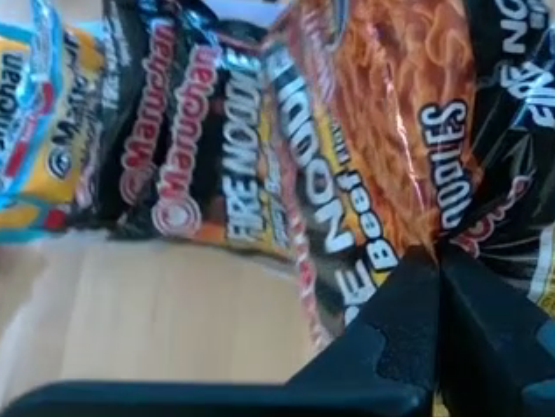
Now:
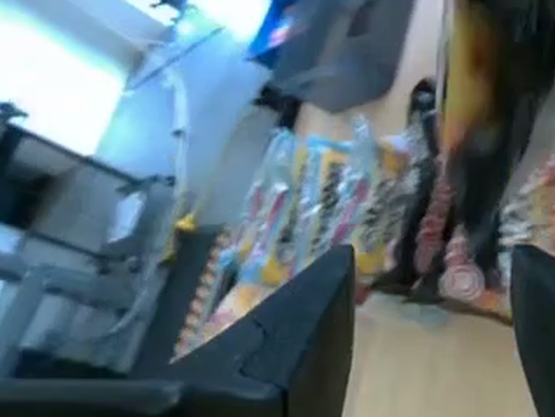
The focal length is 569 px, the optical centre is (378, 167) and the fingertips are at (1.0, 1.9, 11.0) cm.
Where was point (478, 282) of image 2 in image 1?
[195, 216]
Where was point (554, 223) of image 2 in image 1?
[282, 144]
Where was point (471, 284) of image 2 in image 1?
[188, 218]
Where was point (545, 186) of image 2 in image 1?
[271, 106]
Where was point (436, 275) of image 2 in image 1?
[147, 207]
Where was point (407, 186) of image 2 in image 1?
[105, 98]
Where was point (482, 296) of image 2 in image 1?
[201, 230]
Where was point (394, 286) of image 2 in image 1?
[94, 222]
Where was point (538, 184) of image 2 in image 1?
[261, 102]
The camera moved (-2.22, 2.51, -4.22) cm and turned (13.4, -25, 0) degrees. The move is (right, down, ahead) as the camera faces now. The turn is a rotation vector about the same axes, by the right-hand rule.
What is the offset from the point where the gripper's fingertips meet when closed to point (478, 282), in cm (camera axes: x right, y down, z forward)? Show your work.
In image 1: (195, 216)
Lens distortion: small
With the camera's turn undone = (195, 216) rotated by (-13.4, 25, 0) degrees = (448, 352)
Disparity in y = 352 - 282 = 70 px
Pixels from centre = 352 - 167 = 185 px
Depth = (focal length * move down - pixels from centre * move ahead) / disparity = (569 * 2.51 - 185 * (-4.22)) / 70 = (1428.19 - (-780.7)) / 70 = 2208.89 / 70 = 31.6 cm
Right of the camera = (x - centre x) * depth / focal length = (478 - 378) * 31.6 / 569 = 5.6 cm
Down from the camera = (y - centre y) * depth / focal length = (282 - 167) * 31.6 / 569 = 6.4 cm
Offset = (right, down, depth) - fingertips = (5.6, 6.4, 31.6) - (1.0, 1.9, 11.0) = (4.6, 4.5, 20.6) cm
Would the fingertips close on that exact spot? no
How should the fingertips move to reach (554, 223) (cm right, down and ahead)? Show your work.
In image 1: (282, 144)
Lens distortion: small
With the camera's turn undone = (282, 144) rotated by (-13.4, 25, 0) degrees = (537, 282)
Disparity in y = 282 - 223 = 59 px
Pixels from centre = 282 - 167 = 115 px
Depth = (focal length * move down - pixels from centre * move ahead) / disparity = (569 * 2.51 - 115 * (-4.22)) / 59 = (1428.19 - (-485.3)) / 59 = 1913.49 / 59 = 32.4 cm
Right of the camera = (x - centre x) * depth / focal length = (554 - 378) * 32.4 / 569 = 10.0 cm
Down from the camera = (y - centre y) * depth / focal length = (223 - 167) * 32.4 / 569 = 3.2 cm
Offset = (right, down, depth) - fingertips = (10.0, 3.2, 32.4) - (1.0, 1.9, 11.0) = (9.0, 1.3, 21.4) cm
Would the fingertips close on that exact spot? no
